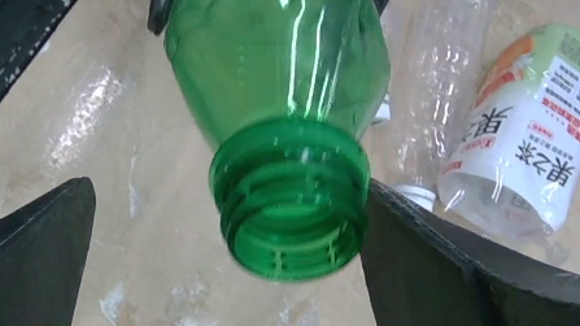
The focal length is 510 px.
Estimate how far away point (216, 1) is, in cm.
12.0
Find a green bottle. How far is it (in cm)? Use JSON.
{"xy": [275, 48], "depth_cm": 10.9}
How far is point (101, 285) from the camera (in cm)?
34.1
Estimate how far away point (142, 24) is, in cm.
41.4
